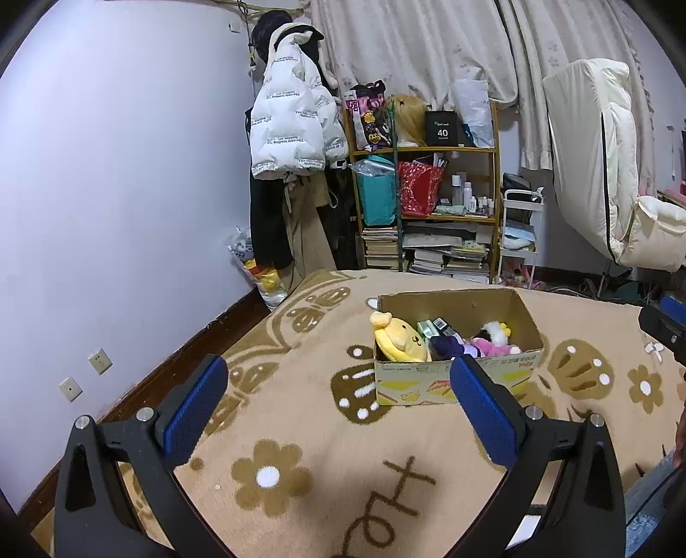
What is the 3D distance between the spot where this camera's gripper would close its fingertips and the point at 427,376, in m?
0.233

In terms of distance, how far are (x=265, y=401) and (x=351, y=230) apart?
3.611ft

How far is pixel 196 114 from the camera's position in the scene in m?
0.951

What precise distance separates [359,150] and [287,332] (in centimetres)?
93.9

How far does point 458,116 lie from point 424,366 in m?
1.140

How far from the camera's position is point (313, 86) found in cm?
92.8

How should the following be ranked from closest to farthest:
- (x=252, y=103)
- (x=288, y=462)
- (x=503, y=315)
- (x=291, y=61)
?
1. (x=288, y=462)
2. (x=503, y=315)
3. (x=291, y=61)
4. (x=252, y=103)

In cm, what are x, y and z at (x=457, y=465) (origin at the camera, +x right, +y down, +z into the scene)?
(15.4, 24.1, 25.8)

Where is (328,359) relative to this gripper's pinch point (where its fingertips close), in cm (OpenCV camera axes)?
(-1.9, 10.7, 33.2)

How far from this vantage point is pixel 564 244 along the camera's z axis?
1099 mm

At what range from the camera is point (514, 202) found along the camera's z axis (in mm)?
911

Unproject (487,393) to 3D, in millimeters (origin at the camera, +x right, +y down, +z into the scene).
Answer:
(52, 39, 76)

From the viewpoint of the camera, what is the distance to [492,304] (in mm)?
400

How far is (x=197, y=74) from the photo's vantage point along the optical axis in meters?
0.874

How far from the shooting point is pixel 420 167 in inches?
41.61

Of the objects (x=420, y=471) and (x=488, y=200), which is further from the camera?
(x=488, y=200)

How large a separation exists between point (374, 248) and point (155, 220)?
104.0 cm

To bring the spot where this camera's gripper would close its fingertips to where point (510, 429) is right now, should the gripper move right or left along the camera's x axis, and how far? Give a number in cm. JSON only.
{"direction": "right", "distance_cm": 5.1}

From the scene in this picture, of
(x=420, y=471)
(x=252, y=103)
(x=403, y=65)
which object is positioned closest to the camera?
(x=420, y=471)

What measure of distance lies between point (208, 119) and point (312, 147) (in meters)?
0.626

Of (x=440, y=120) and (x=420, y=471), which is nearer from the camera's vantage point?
(x=420, y=471)

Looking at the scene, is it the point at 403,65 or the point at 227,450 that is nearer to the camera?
the point at 227,450

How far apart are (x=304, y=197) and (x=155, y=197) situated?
0.693 meters

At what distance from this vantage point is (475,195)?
1191 millimetres

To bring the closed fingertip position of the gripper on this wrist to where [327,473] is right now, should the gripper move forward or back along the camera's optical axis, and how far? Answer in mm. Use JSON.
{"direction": "forward", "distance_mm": 148}

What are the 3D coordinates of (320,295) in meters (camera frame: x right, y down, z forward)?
(-0.049, 0.041, 0.690)

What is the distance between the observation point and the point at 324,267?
1.364 metres
